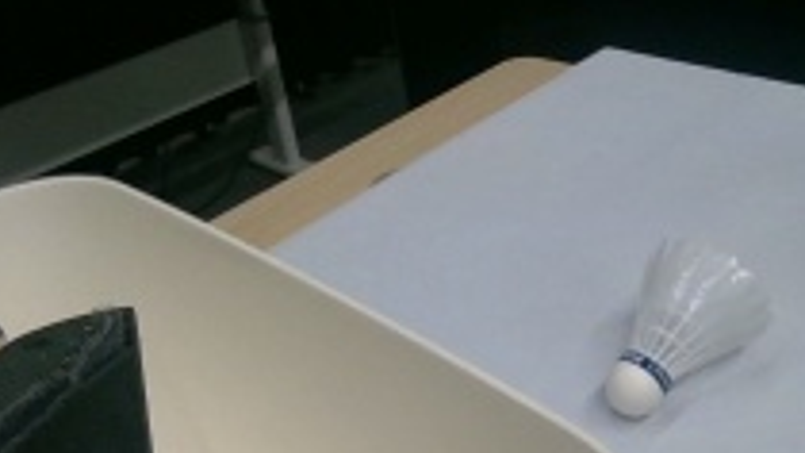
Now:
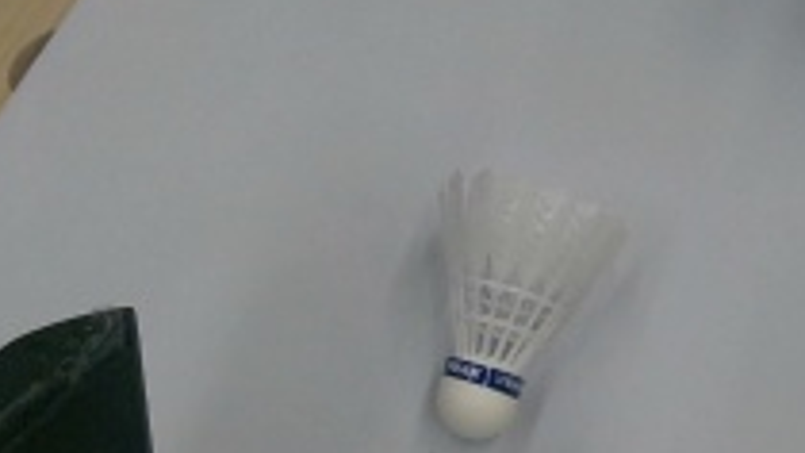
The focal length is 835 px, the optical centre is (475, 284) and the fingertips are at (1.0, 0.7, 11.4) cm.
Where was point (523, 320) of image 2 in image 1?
[682, 336]
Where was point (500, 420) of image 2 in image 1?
[648, 402]
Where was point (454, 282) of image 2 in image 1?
[642, 306]
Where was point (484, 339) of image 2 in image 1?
[652, 341]
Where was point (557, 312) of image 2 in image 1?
[709, 345]
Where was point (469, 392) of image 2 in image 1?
[631, 372]
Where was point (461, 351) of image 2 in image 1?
[634, 345]
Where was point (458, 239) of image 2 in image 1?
[651, 285]
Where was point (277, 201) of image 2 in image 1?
[527, 272]
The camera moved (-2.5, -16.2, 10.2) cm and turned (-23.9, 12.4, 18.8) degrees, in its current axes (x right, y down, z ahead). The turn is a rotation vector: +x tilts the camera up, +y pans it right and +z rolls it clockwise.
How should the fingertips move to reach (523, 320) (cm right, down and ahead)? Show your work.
Same point in image 1: (682, 336)
Lens distortion: small
Without the rotation = (682, 336) rotated by (23.9, -12.4, -18.8) degrees = (453, -61)
Parallax in y = -61 − 320 = -381 px
Pixels from centre = -61 − 284 = -345 px
Depth = (focal length × move down − pixels from centre × move ahead) ÷ parallax = (835 × (-16.2) − (-345) × 10.2) ÷ (-381) = (-13527 − (-3519)) ÷ (-381) = -10008 ÷ (-381) = 26.3 cm
Right of the camera = (x − centre x) × depth ÷ focal length = (523 − 475) × 26.3 ÷ 835 = 1.5 cm
Down from the camera = (y − centre y) × depth ÷ focal length = (320 − 284) × 26.3 ÷ 835 = 1.1 cm
From the fingertips = (right, down, depth) − fingertips = (1.5, 1.1, 26.3) − (1.0, 0.7, 11.4) = (0.5, 0.4, 14.9) cm
If I closed now, would that point be between the fingertips? no
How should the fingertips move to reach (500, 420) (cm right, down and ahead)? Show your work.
Same point in image 1: (648, 402)
Lens distortion: small
Without the rotation = (648, 402) rotated by (23.9, -12.4, -18.8) degrees = (439, 19)
Parallax in y = 19 − 420 = -401 px
Pixels from centre = 19 − 284 = -265 px
Depth = (focal length × move down − pixels from centre × move ahead) ÷ parallax = (835 × (-16.2) − (-265) × 10.2) ÷ (-401) = (-13527 − (-2703)) ÷ (-401) = -10824 ÷ (-401) = 27.0 cm
Right of the camera = (x − centre x) × depth ÷ focal length = (500 − 475) × 27.0 ÷ 835 = 0.8 cm
Down from the camera = (y − centre y) × depth ÷ focal length = (420 − 284) × 27.0 ÷ 835 = 4.4 cm
From the fingertips = (right, down, depth) − fingertips = (0.8, 4.4, 27.0) − (1.0, 0.7, 11.4) = (-0.2, 3.7, 15.6) cm
If I closed now, would that point be between the fingertips? no
